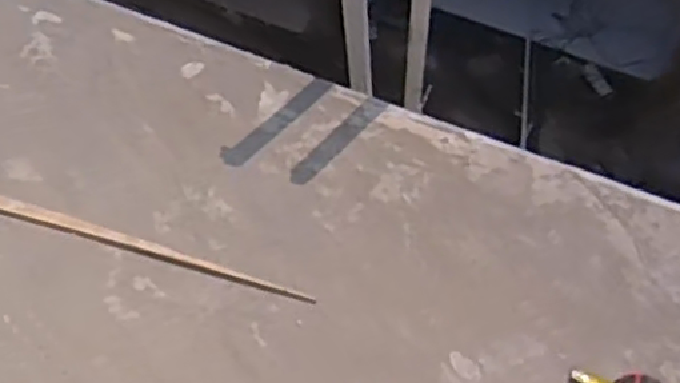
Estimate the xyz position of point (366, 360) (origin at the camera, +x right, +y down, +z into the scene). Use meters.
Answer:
(0.045, 0.290, 1.452)

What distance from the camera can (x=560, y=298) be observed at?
155.8 cm

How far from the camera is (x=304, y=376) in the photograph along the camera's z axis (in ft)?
4.67

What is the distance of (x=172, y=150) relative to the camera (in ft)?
5.57

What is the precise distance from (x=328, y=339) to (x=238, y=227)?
0.29m

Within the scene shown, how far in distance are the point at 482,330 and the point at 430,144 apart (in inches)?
16.55

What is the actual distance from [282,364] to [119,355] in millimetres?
275

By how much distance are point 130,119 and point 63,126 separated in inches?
5.22

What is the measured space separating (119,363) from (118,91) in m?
0.62

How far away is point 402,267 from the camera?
1.57 metres

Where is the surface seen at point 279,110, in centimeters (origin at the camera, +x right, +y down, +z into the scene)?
(-12.6, -16.9, 175.7)

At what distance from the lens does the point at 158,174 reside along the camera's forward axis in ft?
5.44

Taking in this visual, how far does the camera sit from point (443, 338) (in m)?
1.49

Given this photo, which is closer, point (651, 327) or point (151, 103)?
point (651, 327)

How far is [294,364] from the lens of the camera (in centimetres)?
143.3

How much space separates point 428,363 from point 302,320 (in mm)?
232

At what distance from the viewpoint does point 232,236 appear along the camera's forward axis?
1.58m

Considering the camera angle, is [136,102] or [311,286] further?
[136,102]

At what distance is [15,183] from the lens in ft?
5.26

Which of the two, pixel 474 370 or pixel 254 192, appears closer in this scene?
pixel 474 370

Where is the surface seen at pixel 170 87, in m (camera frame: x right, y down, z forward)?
(-0.361, -0.221, 1.794)
